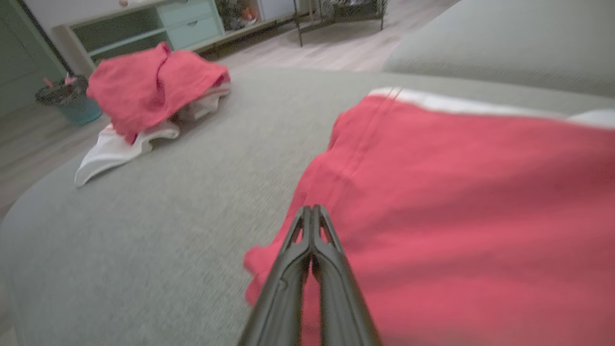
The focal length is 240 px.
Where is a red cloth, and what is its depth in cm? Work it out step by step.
Position in the image: (148, 82)
Edge pixels: (103, 111), (193, 53)
Apparent span = √((193 - 103)² + (111 - 53)²) = 107 px
Real span ≈ 12.3 cm
Distance from the camera = focal length × real span / apparent span = 240 × 12.3 / 107 = 27.6 cm
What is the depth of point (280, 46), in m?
1.96
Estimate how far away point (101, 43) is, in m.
1.54
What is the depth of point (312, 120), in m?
0.25
